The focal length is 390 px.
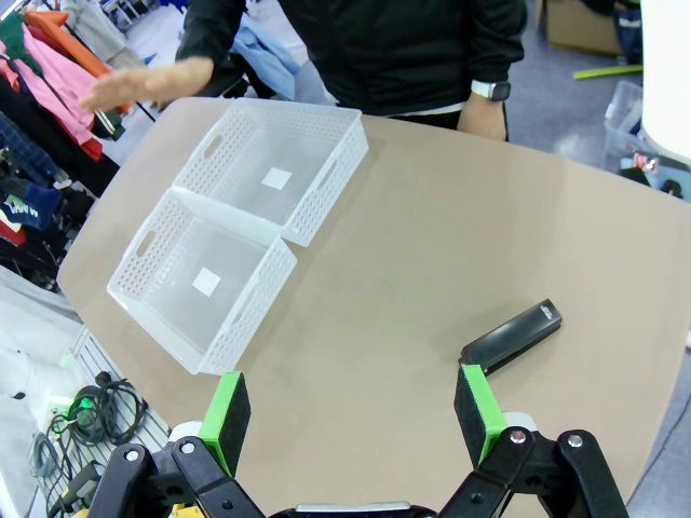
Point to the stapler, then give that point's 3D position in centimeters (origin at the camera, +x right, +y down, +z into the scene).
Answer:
(512,336), at (16.6, 6.8, 36.4)

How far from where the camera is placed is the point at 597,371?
1.155 feet

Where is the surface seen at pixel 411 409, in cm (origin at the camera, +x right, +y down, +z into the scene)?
(7.3, 15.7, 41.2)

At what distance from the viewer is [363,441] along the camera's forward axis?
1.362 feet

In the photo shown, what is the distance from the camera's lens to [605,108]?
57.79 inches

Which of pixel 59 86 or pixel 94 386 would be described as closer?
pixel 94 386

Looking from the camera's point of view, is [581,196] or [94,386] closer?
[581,196]

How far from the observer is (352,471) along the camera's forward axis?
1.324 feet

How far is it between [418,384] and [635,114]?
174.8 cm

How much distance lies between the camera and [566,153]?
57.54 inches

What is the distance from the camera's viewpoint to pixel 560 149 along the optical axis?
1.479m

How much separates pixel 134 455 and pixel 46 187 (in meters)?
1.981

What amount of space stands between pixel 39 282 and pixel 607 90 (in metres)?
3.739

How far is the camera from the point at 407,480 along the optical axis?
1.239 feet

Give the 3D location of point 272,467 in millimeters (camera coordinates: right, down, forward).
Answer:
(-91, 248, 437)

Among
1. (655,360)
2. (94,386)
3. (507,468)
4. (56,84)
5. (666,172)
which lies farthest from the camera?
(56,84)

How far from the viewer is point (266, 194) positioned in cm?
63.7

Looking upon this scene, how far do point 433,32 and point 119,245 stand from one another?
74.0cm
